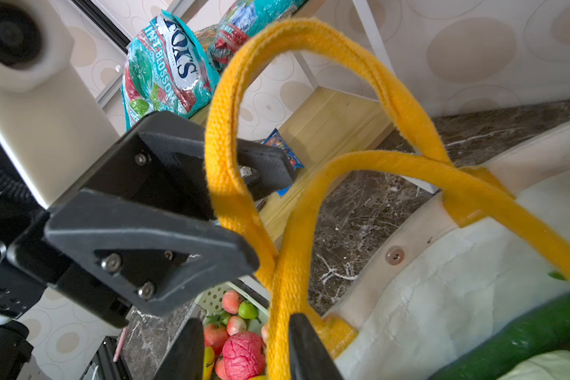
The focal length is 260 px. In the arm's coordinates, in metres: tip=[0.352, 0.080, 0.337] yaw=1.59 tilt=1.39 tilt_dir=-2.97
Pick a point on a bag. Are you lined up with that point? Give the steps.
Bag: pixel (475, 194)
Going straight down, the gripper lands at: (284, 351)
Gap right in the picture ~ 0.102 m
Gap up in the picture ~ 0.073 m
Picture right, in the arm's axes = (cos(yaw), sin(yaw)) = (cos(1.59), sin(1.59)) = (-0.019, 1.000)
Picture up, in the arm's axes = (-sin(yaw), cos(yaw)) = (-1.000, -0.019)
Move = gap right * picture right + gap up * picture up = 0.102 * (-0.019, 1.000) + 0.073 * (-1.000, -0.019) = (-0.075, 0.101) m
Target = tip + move = (0.352, 0.080) + (-0.075, 0.101) = (0.277, 0.181) m
Distance to move = sqrt((-0.075)**2 + 0.101**2) = 0.126 m
Lined up (within 0.02 m)? 0.126 >= 0.02, so no
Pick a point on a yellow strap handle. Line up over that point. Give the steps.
Yellow strap handle: pixel (297, 34)
Going straight down, the gripper lands at: (284, 351)
Gap right in the picture ~ 0.064 m
Gap up in the picture ~ 0.081 m
Picture right, in the arm's axes = (cos(yaw), sin(yaw)) = (cos(1.59), sin(1.59)) = (-0.019, 1.000)
Picture up, in the arm's axes = (-sin(yaw), cos(yaw)) = (-1.000, -0.019)
Move = gap right * picture right + gap up * picture up = 0.064 * (-0.019, 1.000) + 0.081 * (-1.000, -0.019) = (-0.082, 0.062) m
Target = tip + move = (0.352, 0.080) + (-0.082, 0.062) = (0.270, 0.142) m
Distance to move = sqrt((-0.082)**2 + 0.062**2) = 0.103 m
Lined up already (within 0.02 m)? 0.103 >= 0.02, so no
